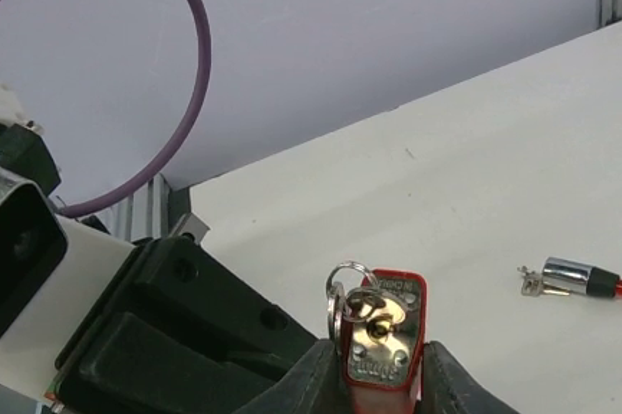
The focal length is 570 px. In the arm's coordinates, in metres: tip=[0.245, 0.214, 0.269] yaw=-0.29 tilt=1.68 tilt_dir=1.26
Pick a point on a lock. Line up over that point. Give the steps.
Lock: pixel (375, 322)
Going straight down, the gripper lands at: (380, 352)
Offset right in the picture ≈ 0.002 m
Offset up in the picture ≈ -0.003 m
Picture right, in the arm's axes = (cos(yaw), sin(yaw)) = (cos(-0.29), sin(-0.29)) = (0.958, -0.286)
Picture up, in the arm's axes = (-sin(yaw), cos(yaw)) = (0.286, 0.958)
Move = offset right * picture right + offset up * picture up = 0.002 * (0.958, -0.286) + (-0.003) * (0.286, 0.958) = (0.001, -0.003) m
Target = tip + move = (0.245, 0.214) + (0.001, -0.003) = (0.246, 0.211) m
Distance to move = sqrt(0.001^2 + (-0.003)^2) = 0.003 m
Lined up to begin with (within 0.02 m)? 0.003 < 0.02, so yes
